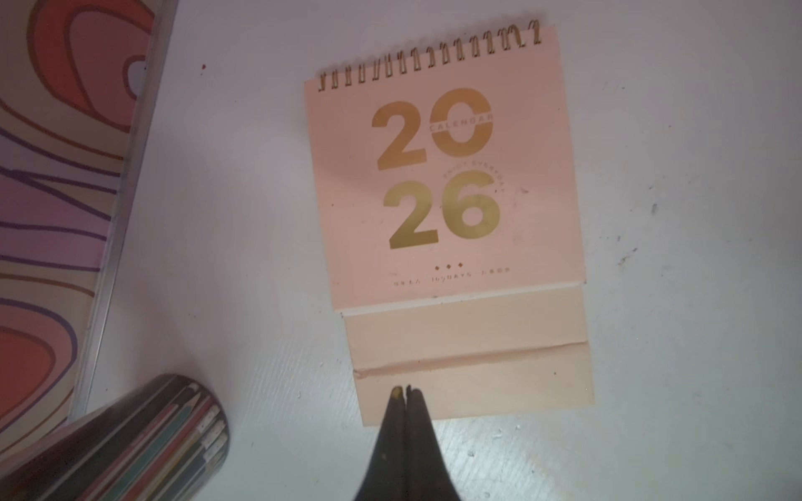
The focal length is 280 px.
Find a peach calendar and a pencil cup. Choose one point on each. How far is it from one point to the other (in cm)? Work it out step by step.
Peach calendar: at (446, 195), depth ≈ 16.1 cm
Pencil cup: at (130, 433), depth ≈ 16.4 cm
Offset in the image plane ≈ 22.7 cm
Depth offset = 16.4 - 16.1 = 0.3 cm
Straight-line distance = √(offset in the image plane² + depth offset²) = √(22.7² + 0.3²) = 22.7 cm
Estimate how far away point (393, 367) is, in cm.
18.7
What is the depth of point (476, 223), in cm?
16.1
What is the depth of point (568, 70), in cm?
16.6
